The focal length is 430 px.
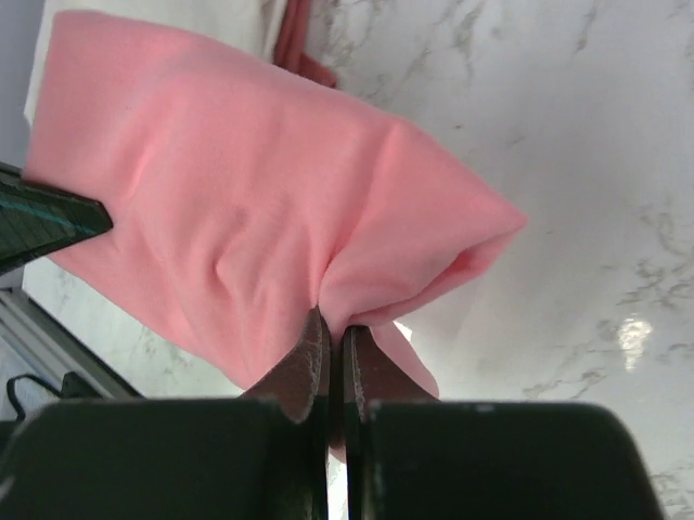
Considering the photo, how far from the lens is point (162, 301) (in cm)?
18.3

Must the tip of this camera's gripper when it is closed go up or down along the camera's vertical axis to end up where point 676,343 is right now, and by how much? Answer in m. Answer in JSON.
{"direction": "down", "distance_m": 0.026}

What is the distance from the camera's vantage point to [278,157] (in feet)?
0.501

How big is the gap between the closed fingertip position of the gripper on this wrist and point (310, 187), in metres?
0.048

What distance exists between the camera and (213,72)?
0.494ft

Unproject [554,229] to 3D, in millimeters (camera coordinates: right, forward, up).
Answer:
(131, 264, 20)

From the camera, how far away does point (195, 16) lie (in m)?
0.313

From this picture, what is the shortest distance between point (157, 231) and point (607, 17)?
0.891 feet

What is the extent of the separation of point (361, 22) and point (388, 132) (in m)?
0.225

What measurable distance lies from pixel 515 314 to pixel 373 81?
0.647ft

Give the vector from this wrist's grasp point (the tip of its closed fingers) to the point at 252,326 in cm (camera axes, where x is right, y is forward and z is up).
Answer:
(-3.3, 1.3, -0.4)

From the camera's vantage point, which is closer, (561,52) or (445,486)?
(445,486)

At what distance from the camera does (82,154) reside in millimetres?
163

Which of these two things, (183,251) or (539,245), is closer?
(183,251)

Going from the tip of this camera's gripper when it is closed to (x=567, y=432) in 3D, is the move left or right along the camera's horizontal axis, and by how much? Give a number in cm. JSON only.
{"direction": "right", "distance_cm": 1.9}

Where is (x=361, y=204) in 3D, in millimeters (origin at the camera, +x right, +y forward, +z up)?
(6, 145, 19)

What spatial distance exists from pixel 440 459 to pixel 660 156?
0.904 feet

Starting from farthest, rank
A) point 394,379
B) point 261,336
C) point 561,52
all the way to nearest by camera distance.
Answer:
point 561,52
point 261,336
point 394,379

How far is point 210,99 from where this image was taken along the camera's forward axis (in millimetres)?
151

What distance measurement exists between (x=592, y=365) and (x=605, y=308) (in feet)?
0.120

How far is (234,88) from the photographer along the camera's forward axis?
15.0cm

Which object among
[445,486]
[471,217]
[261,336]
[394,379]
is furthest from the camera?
[261,336]

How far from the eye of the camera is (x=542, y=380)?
0.273m

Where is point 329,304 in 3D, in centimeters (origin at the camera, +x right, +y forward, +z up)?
(-0.5, 12.9, -1.3)

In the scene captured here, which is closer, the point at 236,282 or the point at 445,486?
the point at 445,486

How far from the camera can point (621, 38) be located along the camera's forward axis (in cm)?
24.1
